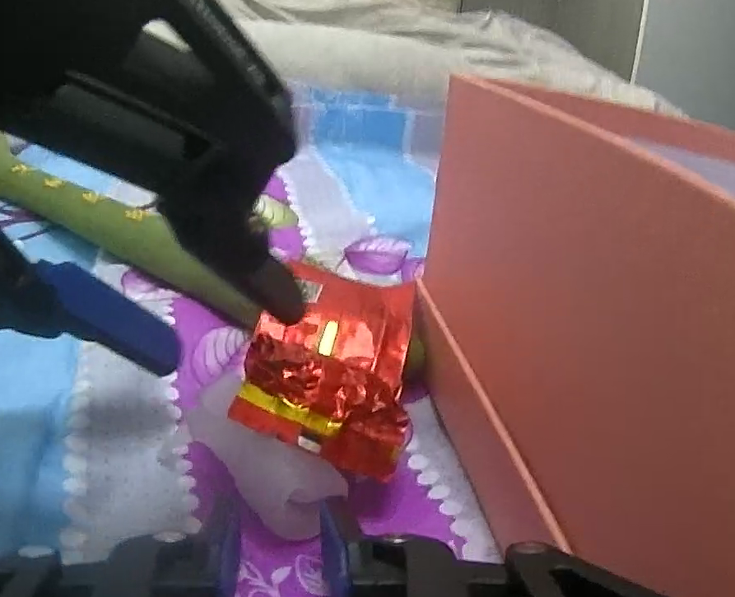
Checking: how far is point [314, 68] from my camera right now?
Estimated at 53.6 centimetres.
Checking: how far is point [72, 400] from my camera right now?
Estimated at 20.0 centimetres.
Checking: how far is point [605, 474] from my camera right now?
Estimated at 12.2 centimetres.
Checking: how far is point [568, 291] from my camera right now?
Estimated at 14.1 centimetres.
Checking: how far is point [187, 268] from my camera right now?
Estimated at 27.3 centimetres.
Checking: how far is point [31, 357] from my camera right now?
Estimated at 21.9 centimetres.
